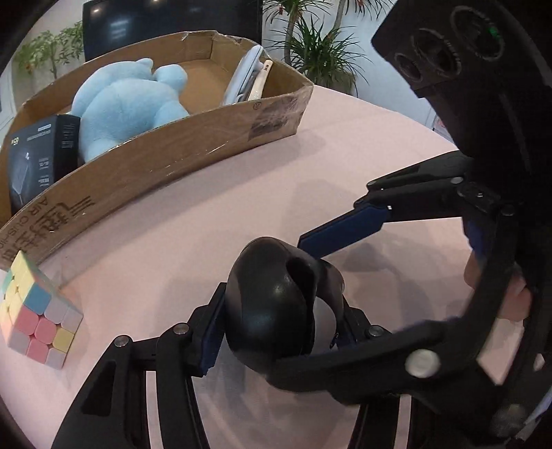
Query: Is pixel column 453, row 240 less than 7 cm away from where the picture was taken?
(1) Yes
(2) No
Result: 2
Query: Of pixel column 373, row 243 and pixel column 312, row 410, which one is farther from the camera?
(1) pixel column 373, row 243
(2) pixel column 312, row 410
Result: 1
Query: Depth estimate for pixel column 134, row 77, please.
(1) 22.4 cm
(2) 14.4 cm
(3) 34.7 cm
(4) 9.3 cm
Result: 2
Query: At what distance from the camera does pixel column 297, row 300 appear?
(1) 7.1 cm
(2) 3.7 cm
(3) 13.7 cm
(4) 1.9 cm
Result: 1
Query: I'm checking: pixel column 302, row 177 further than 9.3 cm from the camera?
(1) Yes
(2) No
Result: 1
